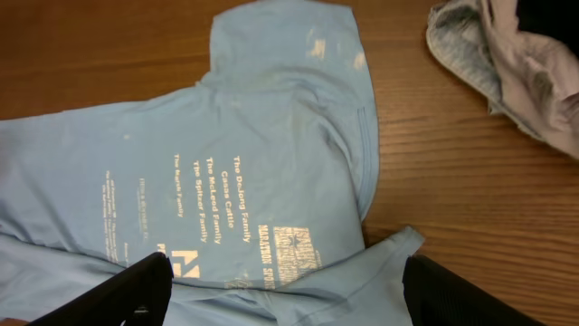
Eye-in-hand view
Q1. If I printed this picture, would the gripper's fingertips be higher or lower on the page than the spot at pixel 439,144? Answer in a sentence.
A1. The gripper's fingertips are lower in the picture.

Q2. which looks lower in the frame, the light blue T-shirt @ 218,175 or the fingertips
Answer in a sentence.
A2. In the frame, the fingertips appear lower than the light blue T-shirt @ 218,175.

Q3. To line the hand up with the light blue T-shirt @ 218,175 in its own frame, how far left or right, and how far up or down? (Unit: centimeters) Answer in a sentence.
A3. Aligning the claw with the light blue T-shirt @ 218,175 in the gripper's frame takes 9.4 centimeters to the left and 10.9 centimeters down.

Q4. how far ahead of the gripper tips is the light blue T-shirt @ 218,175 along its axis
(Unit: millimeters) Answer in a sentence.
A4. Ignoring sideways offset, the light blue T-shirt @ 218,175 is ahead of the fingertips along the approach axis by 279 millimeters.

